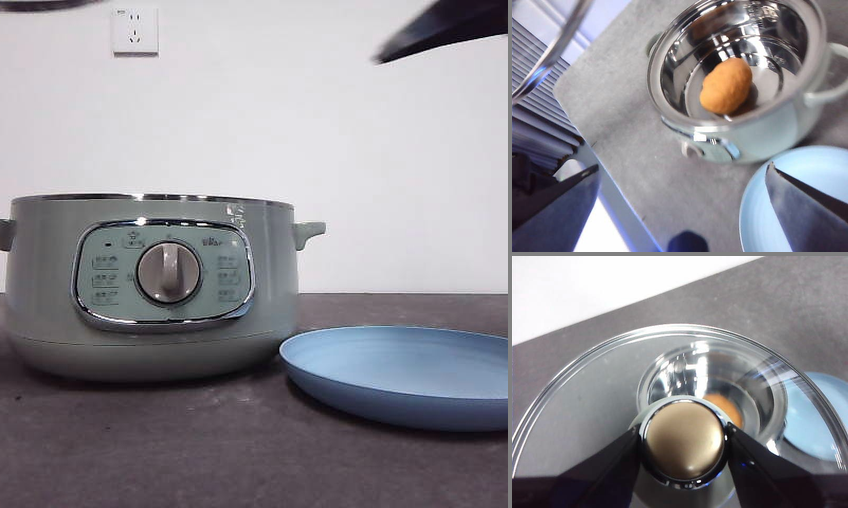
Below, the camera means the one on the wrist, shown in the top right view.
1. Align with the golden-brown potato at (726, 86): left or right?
Right
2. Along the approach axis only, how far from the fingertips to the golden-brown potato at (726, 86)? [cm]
~20.8 cm
